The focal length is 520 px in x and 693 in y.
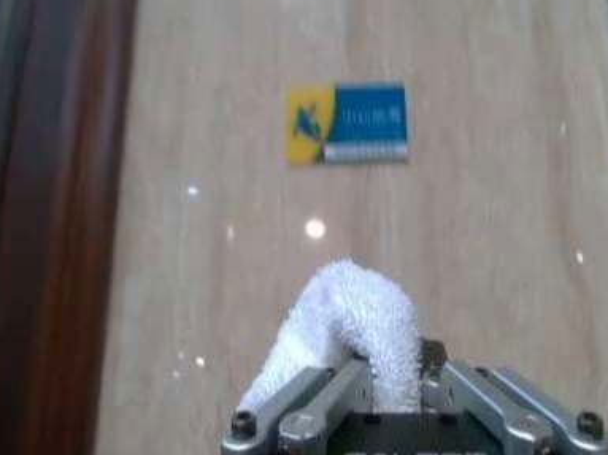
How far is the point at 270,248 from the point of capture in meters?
0.51

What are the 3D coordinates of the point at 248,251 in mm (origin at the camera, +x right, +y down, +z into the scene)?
(-51, 16, 510)

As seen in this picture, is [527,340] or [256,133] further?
[256,133]

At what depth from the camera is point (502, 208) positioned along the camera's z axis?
48.5 centimetres

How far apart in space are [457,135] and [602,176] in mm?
147

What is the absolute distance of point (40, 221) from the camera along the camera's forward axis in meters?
0.52

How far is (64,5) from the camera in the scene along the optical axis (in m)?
0.56

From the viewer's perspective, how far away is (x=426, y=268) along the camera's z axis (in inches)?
19.06

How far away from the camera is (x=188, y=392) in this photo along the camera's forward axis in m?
0.49

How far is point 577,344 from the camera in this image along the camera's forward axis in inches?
17.79

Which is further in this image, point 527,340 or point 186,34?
point 186,34

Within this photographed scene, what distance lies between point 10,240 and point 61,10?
0.18 meters

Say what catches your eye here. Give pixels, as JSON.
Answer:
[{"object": "tuft", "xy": [353, 327]}]

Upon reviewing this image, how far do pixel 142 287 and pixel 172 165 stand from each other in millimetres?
95

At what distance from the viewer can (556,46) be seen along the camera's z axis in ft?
1.67

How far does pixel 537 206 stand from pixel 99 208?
1.399 ft

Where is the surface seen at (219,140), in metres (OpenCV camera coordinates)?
(-0.083, -0.068, 0.537)
